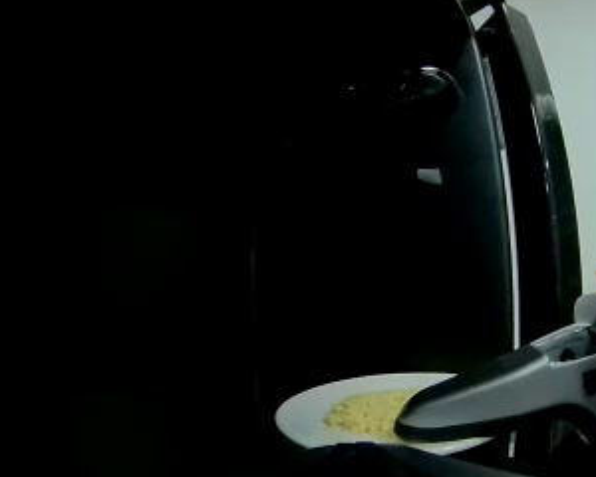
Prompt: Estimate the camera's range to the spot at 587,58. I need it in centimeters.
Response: It's 102.5 cm away.

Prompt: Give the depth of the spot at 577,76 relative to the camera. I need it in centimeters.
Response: It's roughly 105.9 cm from the lens.

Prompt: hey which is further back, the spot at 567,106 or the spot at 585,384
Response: The spot at 567,106 sits farther back.

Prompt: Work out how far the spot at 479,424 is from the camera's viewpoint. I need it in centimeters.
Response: Depth: 10.2 cm.

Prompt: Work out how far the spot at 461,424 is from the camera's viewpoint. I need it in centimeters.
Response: Maybe 10.5 cm.

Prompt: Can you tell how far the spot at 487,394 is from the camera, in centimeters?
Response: 10.5 cm, roughly.

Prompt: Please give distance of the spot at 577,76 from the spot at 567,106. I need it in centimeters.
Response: Looks like 18.6 cm.

